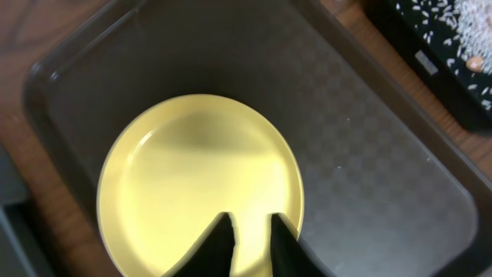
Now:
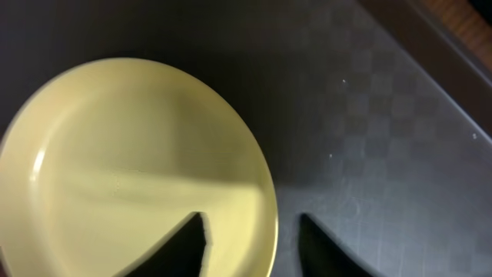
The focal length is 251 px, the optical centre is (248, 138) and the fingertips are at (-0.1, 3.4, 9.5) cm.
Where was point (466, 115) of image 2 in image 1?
[422, 145]
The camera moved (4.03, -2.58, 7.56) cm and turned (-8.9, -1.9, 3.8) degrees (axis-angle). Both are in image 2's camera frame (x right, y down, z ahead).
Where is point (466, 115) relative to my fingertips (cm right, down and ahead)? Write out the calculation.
Match in image 1: (422, 145)
Lens distortion: small
With the camera's turn undone = (422, 145) rotated by (8.9, 1.9, -3.8) degrees = (436, 93)
Parallax in x = 436 - 466 = -30 px
Pixels from centre = 436 - 248 = 188 px
Depth = (focal length × move right - pixels from centre × move ahead) / parallax = (251 × 4.03 - 188 × 7.56) / (-30) = (1011.53 - 1421.28) / (-30) = -409.75 / (-30) = 13.7 cm
Right of the camera ≈ 12.1 cm
Down from the camera ≈ -1.3 cm
Offset = (right, down, depth) - fingertips = (12.1, -1.3, 13.7) - (-0.1, 3.4, 9.5) = (12.2, -4.7, 4.2) cm
Would closing now pinch that exact spot? no
